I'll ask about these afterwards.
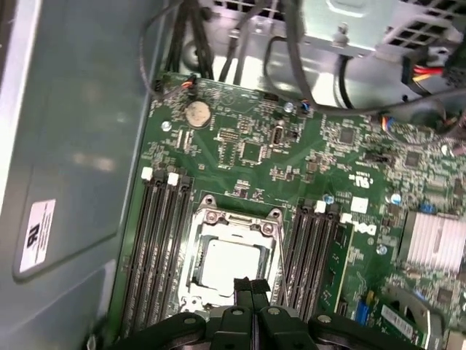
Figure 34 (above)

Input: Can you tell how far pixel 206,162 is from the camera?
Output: about 0.235m
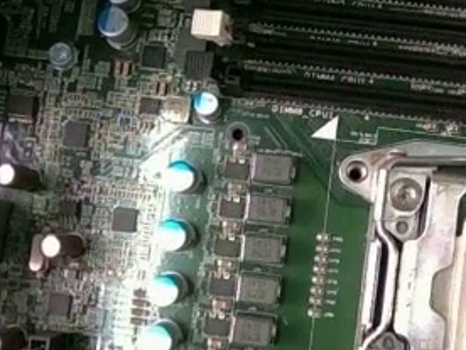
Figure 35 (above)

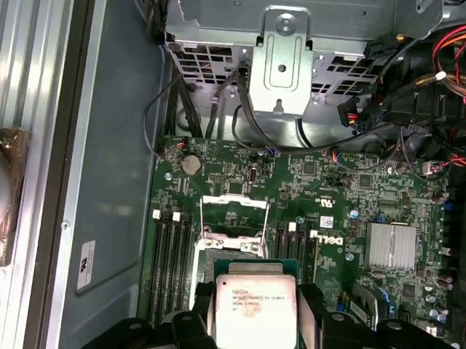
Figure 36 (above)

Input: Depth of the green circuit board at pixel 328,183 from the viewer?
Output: about 0.299m
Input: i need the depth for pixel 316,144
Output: about 0.315m
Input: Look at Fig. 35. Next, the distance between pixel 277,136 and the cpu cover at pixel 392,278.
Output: about 0.047m
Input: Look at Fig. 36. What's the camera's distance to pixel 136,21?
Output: about 0.234m
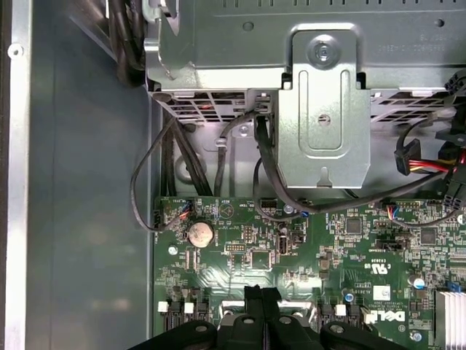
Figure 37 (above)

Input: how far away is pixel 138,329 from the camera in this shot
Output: about 0.214m
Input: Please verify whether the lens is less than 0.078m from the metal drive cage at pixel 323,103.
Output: no
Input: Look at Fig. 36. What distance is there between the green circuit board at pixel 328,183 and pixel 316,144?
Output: about 0.046m
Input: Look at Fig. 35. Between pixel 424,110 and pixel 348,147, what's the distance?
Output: about 0.022m
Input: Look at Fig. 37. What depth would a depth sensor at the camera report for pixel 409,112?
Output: about 0.204m
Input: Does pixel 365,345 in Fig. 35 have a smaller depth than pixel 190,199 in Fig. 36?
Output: yes
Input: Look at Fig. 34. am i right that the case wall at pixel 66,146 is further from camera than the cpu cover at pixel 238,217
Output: no
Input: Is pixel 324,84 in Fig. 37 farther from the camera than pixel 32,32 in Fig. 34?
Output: yes
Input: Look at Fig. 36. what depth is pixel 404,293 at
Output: about 0.286m
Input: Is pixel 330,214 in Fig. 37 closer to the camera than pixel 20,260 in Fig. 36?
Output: no
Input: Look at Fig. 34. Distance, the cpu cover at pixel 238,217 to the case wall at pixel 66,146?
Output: about 0.135m
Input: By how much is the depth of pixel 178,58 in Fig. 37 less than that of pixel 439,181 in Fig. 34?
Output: 0.114m
